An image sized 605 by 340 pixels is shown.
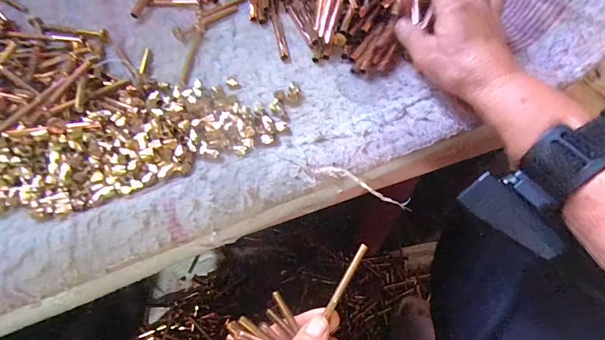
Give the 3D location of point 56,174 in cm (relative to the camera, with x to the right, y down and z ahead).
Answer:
(-17.6, 0.3, 26.0)

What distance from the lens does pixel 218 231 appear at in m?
0.252

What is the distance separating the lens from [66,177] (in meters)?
0.260

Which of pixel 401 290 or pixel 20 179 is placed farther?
pixel 401 290

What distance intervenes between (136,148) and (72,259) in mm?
86

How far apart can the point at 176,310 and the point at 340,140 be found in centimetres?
53.5

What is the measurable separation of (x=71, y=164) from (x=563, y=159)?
12.99 inches

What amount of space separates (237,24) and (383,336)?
1.742 feet

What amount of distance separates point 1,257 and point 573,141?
0.361 metres

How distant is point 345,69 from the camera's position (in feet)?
1.077

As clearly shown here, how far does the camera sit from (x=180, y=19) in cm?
36.7

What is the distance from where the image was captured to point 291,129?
292mm

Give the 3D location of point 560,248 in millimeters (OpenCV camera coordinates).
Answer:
(169, 51, 236)

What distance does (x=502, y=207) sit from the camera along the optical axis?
0.250 m

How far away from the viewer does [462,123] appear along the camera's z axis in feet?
0.956

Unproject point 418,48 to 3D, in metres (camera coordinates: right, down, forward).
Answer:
(0.094, -0.098, 0.293)

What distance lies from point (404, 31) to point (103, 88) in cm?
26.0

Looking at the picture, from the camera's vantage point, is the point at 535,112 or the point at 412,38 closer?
the point at 535,112

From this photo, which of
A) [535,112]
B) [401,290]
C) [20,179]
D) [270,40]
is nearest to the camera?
[535,112]

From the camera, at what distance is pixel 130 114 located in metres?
0.285

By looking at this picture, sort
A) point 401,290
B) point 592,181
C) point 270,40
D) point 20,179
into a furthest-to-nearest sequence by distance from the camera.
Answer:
point 401,290, point 270,40, point 20,179, point 592,181

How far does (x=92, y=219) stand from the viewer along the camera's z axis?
0.802ft

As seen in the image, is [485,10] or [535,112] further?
[485,10]
